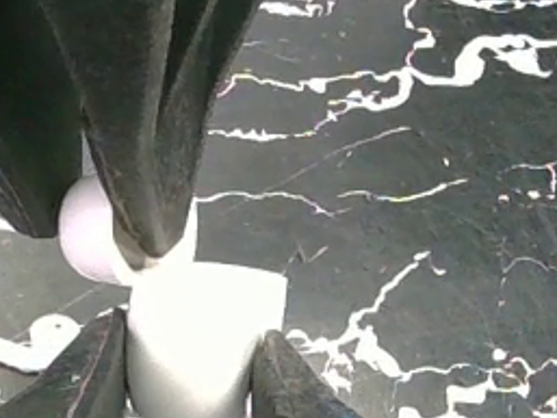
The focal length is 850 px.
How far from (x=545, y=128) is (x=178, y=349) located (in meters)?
0.263

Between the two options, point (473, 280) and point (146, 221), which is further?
point (473, 280)

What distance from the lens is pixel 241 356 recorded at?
13.5 cm

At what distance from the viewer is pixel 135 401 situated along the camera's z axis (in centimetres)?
13.9

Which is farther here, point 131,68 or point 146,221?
point 146,221

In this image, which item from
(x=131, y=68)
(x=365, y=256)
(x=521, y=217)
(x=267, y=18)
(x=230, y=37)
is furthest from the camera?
(x=267, y=18)

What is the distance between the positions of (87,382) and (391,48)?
0.894 ft

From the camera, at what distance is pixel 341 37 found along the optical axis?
0.356 meters

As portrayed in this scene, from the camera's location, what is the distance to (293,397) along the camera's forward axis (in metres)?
0.108

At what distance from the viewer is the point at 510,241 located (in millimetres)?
322

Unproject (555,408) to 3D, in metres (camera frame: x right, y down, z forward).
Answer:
(0.092, 0.067, 0.289)

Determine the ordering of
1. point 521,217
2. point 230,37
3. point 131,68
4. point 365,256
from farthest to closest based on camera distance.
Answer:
1. point 521,217
2. point 365,256
3. point 230,37
4. point 131,68

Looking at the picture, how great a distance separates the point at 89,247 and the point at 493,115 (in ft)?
0.817

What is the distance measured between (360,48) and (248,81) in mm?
54

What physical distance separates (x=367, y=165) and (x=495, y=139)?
5.8cm

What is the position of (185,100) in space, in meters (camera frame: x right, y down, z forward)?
(-0.014, -0.016, 0.125)

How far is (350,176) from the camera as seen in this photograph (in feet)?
1.046

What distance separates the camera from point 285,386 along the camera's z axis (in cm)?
11.3

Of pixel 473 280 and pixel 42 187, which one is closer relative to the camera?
pixel 42 187

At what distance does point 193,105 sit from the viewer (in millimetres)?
129

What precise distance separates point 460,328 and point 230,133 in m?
0.107

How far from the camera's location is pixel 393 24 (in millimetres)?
367

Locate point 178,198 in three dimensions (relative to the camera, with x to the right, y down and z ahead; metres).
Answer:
(-0.016, -0.002, 0.138)
